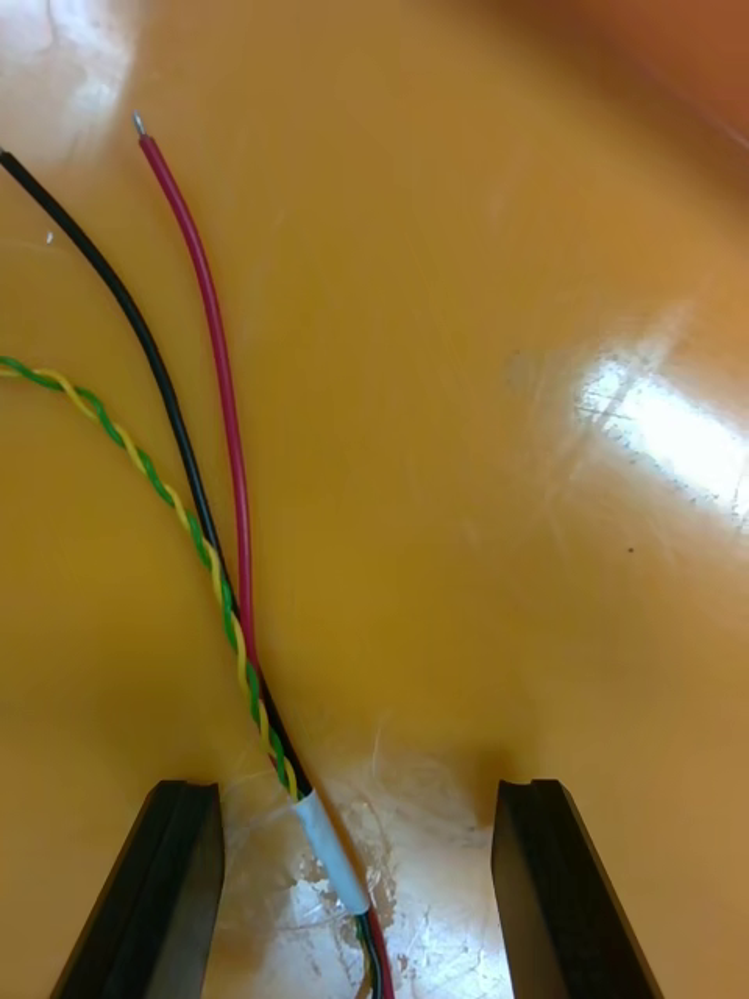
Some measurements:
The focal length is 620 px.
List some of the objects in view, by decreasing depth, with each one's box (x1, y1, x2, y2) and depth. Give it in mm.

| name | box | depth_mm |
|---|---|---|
| orange plastic object | [0, 0, 749, 999] | 89 |
| multicolored wire cable | [0, 356, 303, 801] | 87 |
| multicolored wire cable | [0, 150, 314, 796] | 86 |

